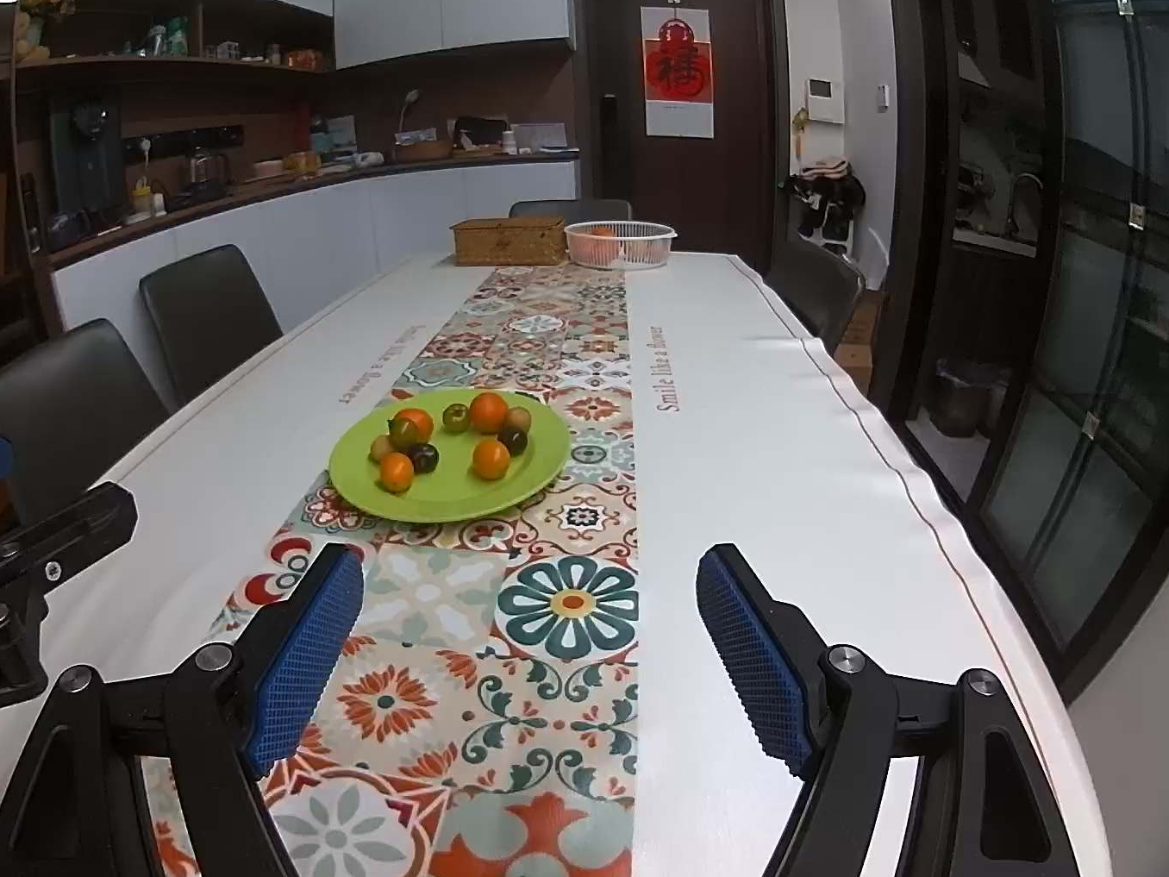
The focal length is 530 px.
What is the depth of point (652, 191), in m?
2.382
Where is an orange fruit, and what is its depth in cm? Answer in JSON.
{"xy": [486, 410], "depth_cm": 50.3}
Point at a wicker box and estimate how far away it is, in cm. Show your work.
Location: (481, 239)
Edges: (455, 244), (563, 239)
Size in pixels = √((563 - 455)² + (244 - 239)²) = 108 px
Physical size ≈ 25.7 cm
Depth = focal length · physical size / size in pixels = 530 · 25.7 / 108 = 126.1 cm
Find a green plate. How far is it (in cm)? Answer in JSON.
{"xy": [453, 492], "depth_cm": 43.6}
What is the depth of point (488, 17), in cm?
170.3
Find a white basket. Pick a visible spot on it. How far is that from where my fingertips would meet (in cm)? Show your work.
Where the fingertips would meet: at (535, 549), depth ≈ 12.9 cm
White basket: at (630, 243), depth ≈ 109.9 cm
Ahead = object depth - fingertip depth = 109.9 - 12.9 = 97.0 cm
Right of the fingertips ≈ 21.4 cm
Down from the fingertips ≈ -38.1 cm
Distance = √(ahead² + right² + down²) = √(97.0² + 21.4² + (-38.1)²) = 106.4 cm
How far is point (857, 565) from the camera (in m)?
0.328
